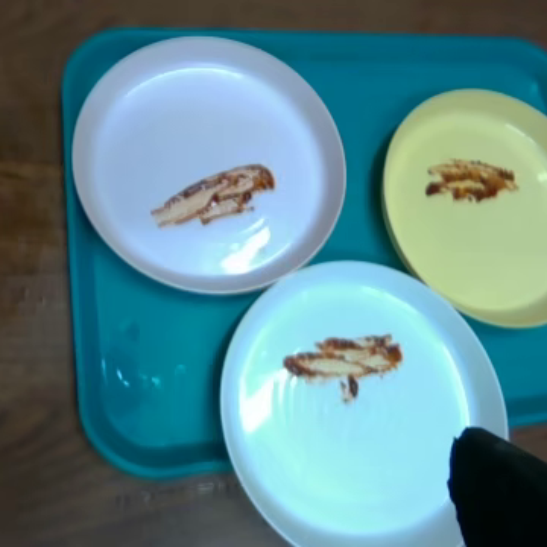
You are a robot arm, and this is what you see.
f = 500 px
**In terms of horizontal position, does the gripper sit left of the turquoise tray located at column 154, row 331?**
No.

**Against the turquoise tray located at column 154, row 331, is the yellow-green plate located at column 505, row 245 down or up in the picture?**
Up.

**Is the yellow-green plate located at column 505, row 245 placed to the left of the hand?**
No.

